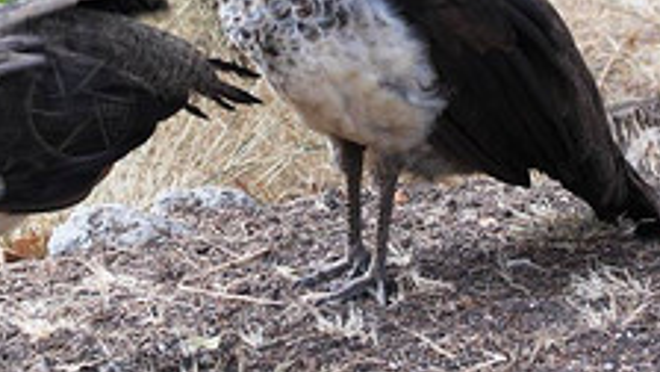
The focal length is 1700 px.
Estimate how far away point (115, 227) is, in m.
4.793
